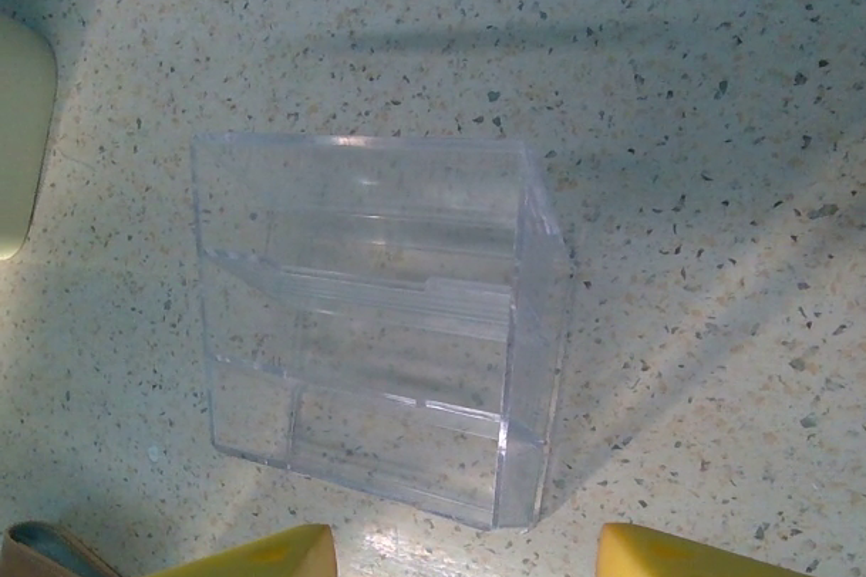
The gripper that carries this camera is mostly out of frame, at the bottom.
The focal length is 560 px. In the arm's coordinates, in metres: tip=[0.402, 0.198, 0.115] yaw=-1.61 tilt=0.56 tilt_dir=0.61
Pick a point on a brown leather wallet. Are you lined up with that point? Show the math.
Brown leather wallet: at (49, 570)
Going straight down, the gripper lands at: (571, 441)
Offset right in the picture ≈ -0.261 m
Offset up in the picture ≈ -0.081 m
Picture right, in the arm's axes = (cos(yaw), sin(yaw)) = (cos(-1.61), sin(-1.61)) = (-0.039, -0.999)
Picture up, in the arm's axes = (-sin(yaw), cos(yaw)) = (0.999, -0.039)
Move = offset right * picture right + offset up * picture up = -0.261 * (-0.039, -0.999) + (-0.081) * (0.999, -0.039) = (-0.071, 0.264) m
New position = tip + move = (0.402, 0.198) + (-0.071, 0.264) = (0.331, 0.462) m
Distance to move = sqrt((-0.071)^2 + 0.264^2) = 0.273 m
Lined up (within 0.02 m)? 0.273 >= 0.02, so no
